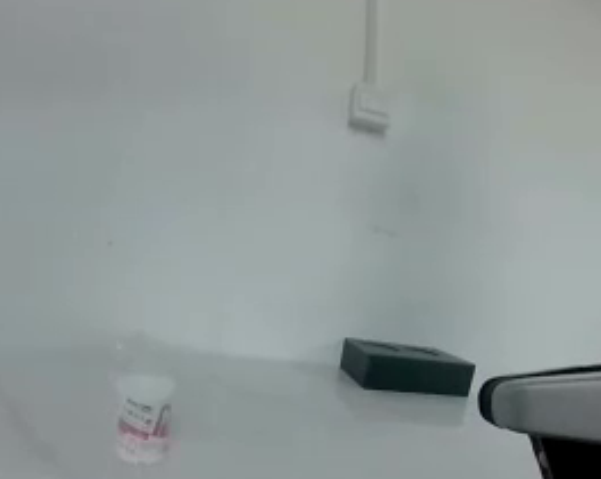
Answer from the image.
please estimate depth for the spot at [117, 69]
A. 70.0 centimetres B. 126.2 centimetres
A. 70.0 centimetres
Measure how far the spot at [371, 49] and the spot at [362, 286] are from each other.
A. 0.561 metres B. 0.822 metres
A. 0.561 metres
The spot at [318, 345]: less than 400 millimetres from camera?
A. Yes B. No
B. No
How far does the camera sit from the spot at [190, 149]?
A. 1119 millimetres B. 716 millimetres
B. 716 millimetres
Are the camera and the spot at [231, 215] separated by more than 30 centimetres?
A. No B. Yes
B. Yes
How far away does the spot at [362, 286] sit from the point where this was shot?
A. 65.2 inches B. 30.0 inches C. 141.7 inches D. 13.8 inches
B. 30.0 inches
